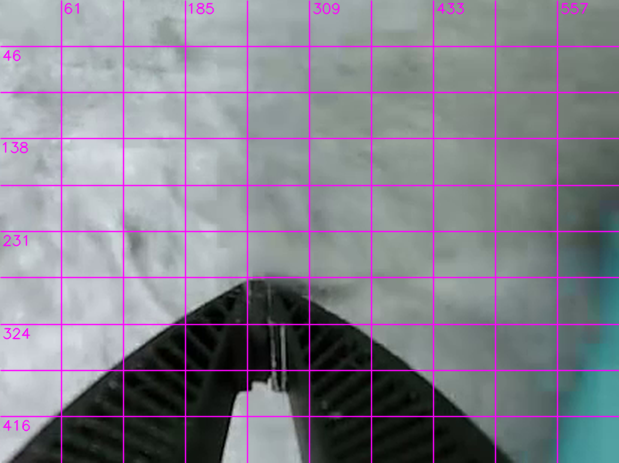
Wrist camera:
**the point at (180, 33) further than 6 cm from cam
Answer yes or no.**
yes

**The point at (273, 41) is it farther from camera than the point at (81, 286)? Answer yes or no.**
no

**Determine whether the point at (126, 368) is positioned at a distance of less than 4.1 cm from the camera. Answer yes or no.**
no

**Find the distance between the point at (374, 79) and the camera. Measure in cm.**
10.7 cm

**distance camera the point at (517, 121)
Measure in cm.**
11.1 cm

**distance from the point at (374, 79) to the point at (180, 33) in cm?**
3.1 cm

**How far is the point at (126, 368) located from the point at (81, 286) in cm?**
3.0 cm

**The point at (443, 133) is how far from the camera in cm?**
11.2 cm

